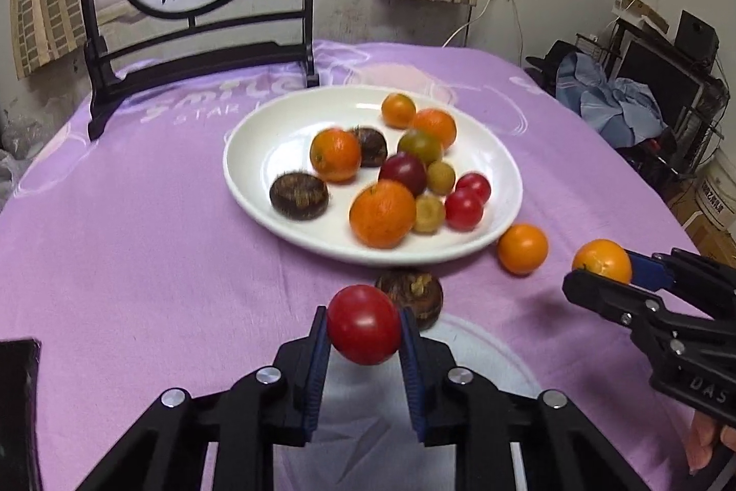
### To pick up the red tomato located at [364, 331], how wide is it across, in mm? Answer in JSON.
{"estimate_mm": 27}

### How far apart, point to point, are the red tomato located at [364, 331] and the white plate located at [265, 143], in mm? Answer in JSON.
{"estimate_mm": 231}

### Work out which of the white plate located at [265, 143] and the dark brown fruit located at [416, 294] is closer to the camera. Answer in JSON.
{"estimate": "dark brown fruit"}

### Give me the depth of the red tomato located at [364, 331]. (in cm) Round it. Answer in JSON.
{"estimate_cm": 11}

